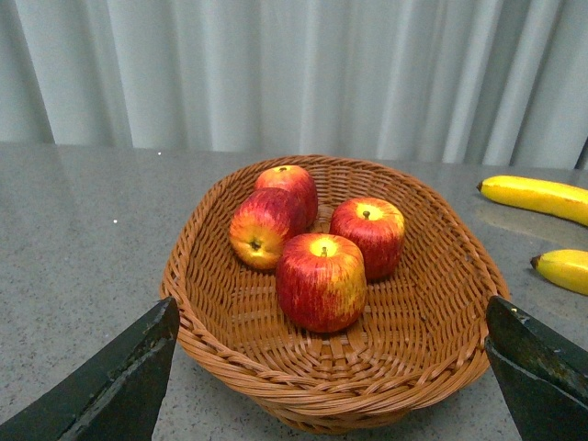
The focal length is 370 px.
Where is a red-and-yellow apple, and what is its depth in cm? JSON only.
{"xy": [268, 218], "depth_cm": 30.8}
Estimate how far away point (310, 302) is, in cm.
24.5
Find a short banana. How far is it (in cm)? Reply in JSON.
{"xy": [564, 266], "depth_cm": 34.3}
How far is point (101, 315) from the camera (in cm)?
30.1
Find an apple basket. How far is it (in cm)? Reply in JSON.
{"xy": [413, 349], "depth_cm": 26.5}
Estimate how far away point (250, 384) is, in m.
0.172
